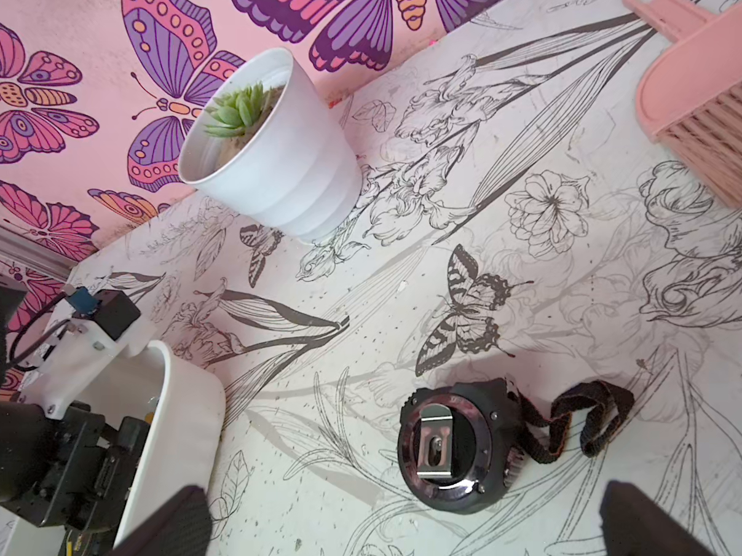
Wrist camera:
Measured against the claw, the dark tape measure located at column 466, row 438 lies right.
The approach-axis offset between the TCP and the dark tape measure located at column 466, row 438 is nine centimetres.
